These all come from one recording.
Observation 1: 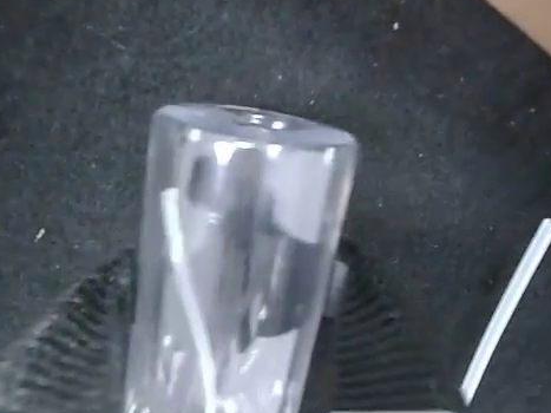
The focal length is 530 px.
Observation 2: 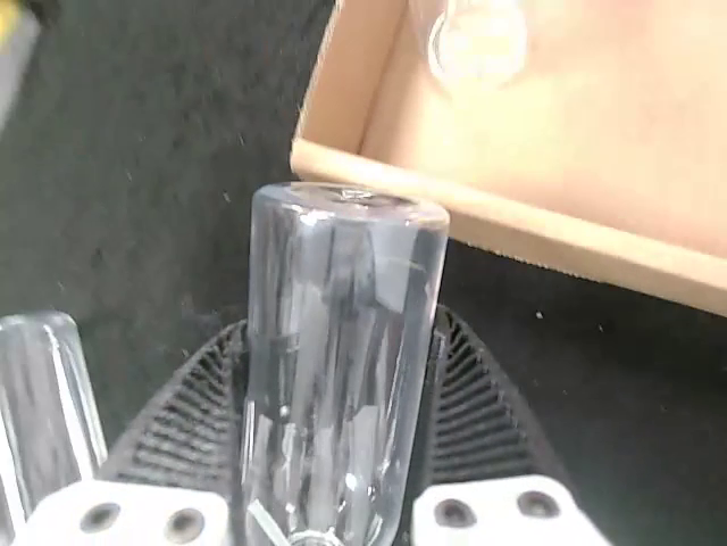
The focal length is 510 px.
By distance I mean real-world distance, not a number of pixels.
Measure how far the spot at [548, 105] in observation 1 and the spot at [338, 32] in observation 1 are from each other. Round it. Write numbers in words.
Five centimetres.
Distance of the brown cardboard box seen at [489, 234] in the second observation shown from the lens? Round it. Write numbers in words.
Seventeen centimetres.
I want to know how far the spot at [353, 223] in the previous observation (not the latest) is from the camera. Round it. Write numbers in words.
Fourteen centimetres.
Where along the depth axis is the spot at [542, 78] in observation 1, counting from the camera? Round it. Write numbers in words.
Thirteen centimetres.
